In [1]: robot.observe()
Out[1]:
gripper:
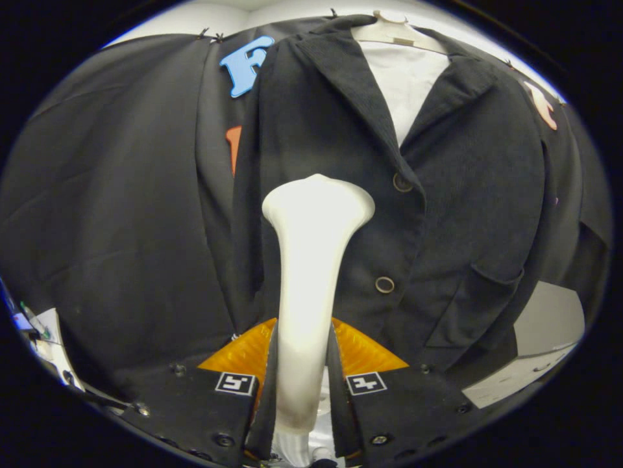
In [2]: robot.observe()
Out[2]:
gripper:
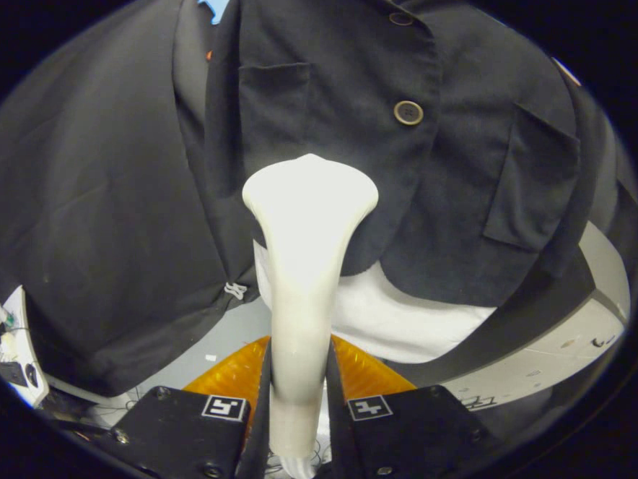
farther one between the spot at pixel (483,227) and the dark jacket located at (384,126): spot at pixel (483,227)
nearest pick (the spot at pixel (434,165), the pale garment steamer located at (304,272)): pale garment steamer located at (304,272)
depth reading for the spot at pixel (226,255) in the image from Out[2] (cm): 116.7
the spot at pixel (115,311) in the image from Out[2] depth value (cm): 70.2
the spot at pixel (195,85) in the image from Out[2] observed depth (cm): 50.3
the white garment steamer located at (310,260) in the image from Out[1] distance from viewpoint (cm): 12.7
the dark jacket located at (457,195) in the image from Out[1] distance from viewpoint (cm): 14.9
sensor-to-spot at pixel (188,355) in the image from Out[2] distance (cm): 96.6
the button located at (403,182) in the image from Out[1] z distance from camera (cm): 16.3
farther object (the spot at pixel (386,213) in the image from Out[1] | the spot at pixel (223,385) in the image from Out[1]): spot at pixel (386,213) in the image from Out[1]
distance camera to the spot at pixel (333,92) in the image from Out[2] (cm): 13.8
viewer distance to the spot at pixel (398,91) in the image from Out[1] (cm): 14.5
